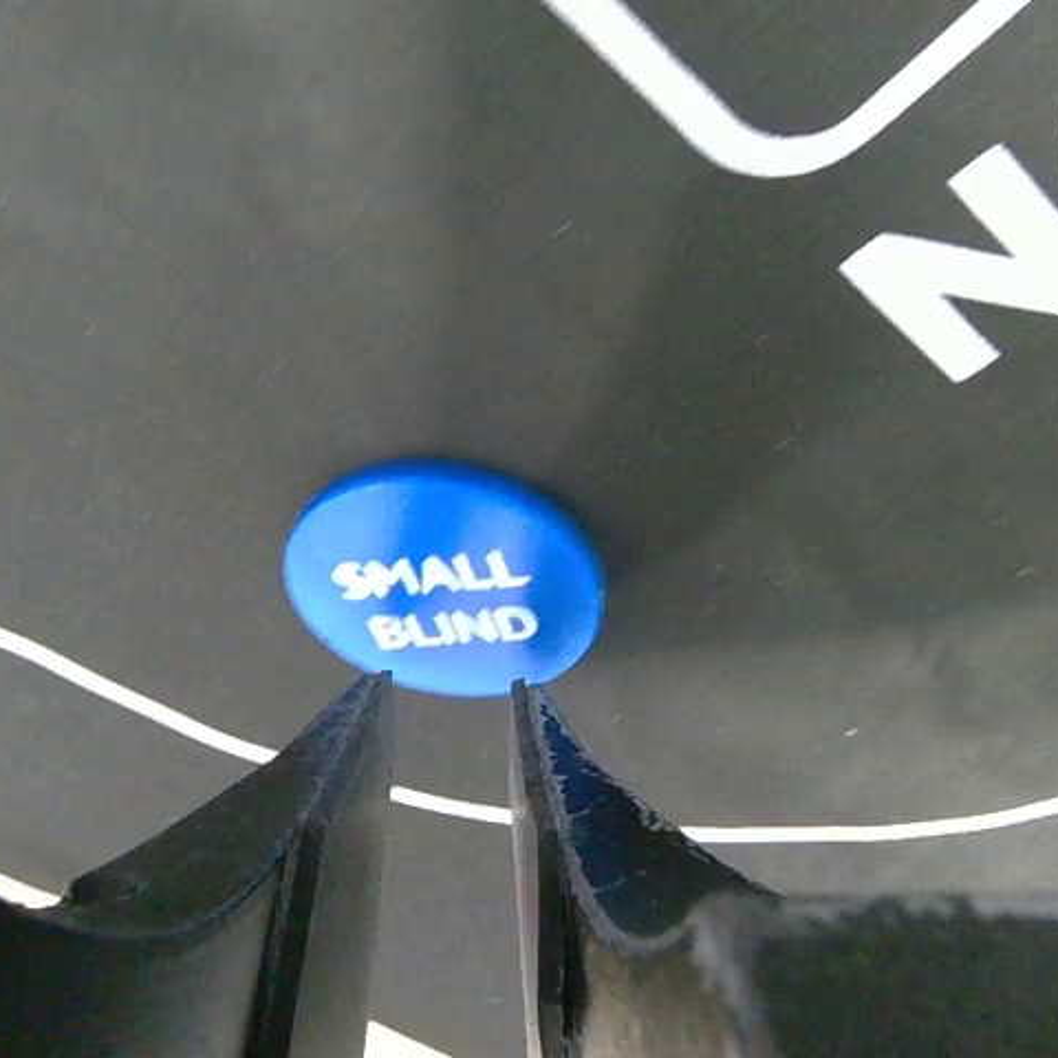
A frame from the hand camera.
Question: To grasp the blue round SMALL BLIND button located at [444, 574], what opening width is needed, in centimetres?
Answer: 4.8 centimetres

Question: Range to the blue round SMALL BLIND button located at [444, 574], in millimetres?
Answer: 141 millimetres

